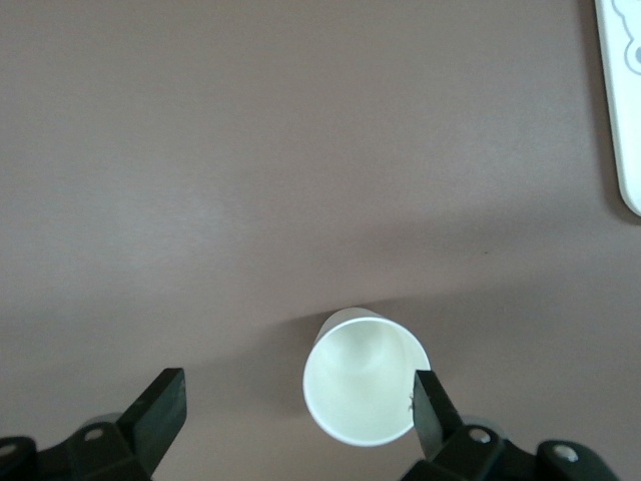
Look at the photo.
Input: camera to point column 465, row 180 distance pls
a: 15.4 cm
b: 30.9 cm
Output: b
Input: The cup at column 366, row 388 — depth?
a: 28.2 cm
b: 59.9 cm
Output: a
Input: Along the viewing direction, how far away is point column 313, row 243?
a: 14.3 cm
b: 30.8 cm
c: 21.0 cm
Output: b
